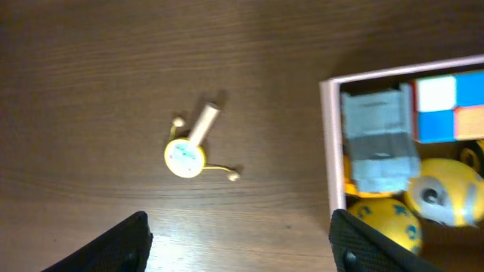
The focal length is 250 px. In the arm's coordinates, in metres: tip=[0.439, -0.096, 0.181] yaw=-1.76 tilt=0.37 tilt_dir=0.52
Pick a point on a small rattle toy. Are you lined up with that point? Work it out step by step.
Small rattle toy: pixel (185, 159)
Going straight down, the gripper lands at: (283, 137)
Error right in the picture ≈ -0.115 m
Error up in the picture ≈ -0.030 m
Picture right, in the arm's axes = (cos(yaw), sin(yaw)) = (cos(-1.76), sin(-1.76)) = (-0.188, -0.982)
Picture up, in the arm's axes = (-sin(yaw), cos(yaw)) = (0.982, -0.188)
Move = error right * picture right + error up * picture up = -0.115 * (-0.188, -0.982) + (-0.030) * (0.982, -0.188) = (-0.008, 0.119) m
New position = tip + move = (0.439, -0.096) + (-0.008, 0.119) = (0.431, 0.023) m
Length of the move = sqrt((-0.008)^2 + 0.119^2) = 0.119 m
Lined up (within 0.02 m)? 0.119 >= 0.02, so no
